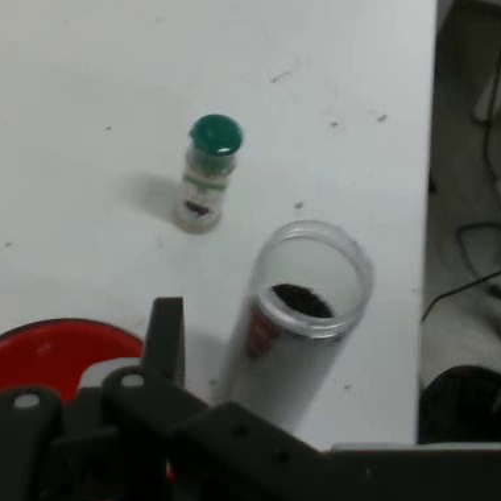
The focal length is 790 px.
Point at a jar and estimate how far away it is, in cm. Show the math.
Position in the image: (301, 309)
Edges: (246, 298), (343, 343)
Span in the image = √((343 − 246)² + (343 − 298)²) = 107 px
Real span ≈ 5.7 cm
Distance from the camera = focal length × real span / span in the image = 790 × 5.7 / 107 = 42.1 cm
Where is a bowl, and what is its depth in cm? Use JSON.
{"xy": [5, 375], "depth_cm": 49.9}
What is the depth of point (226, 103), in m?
0.709
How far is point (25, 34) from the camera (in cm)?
72.2
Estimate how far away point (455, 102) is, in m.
1.511
